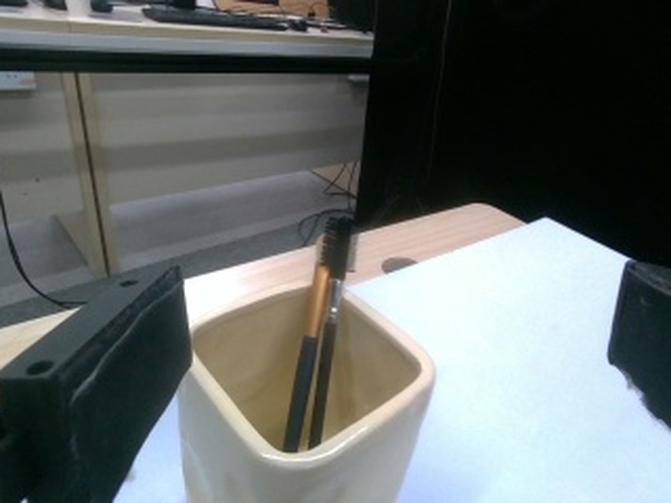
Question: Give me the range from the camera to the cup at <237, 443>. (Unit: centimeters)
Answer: 14 cm

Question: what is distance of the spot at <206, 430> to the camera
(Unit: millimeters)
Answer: 162 mm

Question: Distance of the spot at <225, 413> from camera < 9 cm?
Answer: No

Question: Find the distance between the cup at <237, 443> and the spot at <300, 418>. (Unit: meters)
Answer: 0.06 m

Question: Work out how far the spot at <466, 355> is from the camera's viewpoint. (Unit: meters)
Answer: 0.35 m

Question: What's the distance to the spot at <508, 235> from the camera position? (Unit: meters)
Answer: 0.54 m

